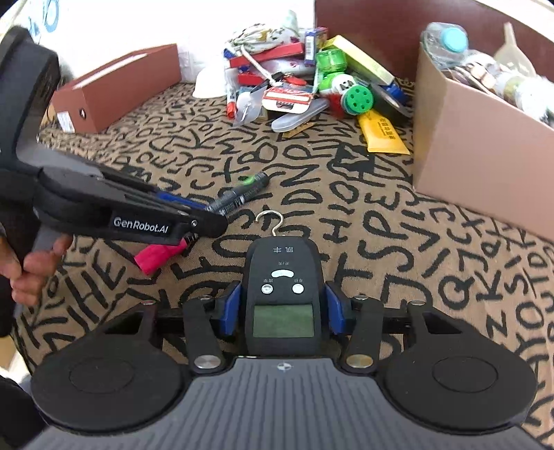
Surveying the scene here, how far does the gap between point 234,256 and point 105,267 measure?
0.118 metres

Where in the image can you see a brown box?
[117,86]

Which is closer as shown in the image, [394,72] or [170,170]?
[170,170]

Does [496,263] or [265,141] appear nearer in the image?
[496,263]

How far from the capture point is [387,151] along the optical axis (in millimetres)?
281

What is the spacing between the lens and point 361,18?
348 millimetres

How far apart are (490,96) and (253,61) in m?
0.329

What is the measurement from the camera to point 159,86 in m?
0.502

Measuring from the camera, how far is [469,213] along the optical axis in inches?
8.39

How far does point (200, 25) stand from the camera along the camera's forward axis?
0.457 metres

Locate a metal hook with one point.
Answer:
(281, 219)

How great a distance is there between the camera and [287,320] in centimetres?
11.4

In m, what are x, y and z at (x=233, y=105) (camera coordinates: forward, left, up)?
(0.367, 0.080, 0.185)

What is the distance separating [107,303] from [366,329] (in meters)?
0.185

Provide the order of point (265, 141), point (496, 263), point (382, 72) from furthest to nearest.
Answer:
point (382, 72), point (265, 141), point (496, 263)

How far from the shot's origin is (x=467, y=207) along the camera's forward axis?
217mm

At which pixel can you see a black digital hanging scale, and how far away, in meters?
[282, 294], 0.123 meters

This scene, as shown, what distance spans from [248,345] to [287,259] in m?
0.051

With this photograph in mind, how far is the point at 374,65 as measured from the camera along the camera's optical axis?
35.1cm

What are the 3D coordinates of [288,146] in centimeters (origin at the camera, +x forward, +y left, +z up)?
(29.6, -0.4, 9.1)
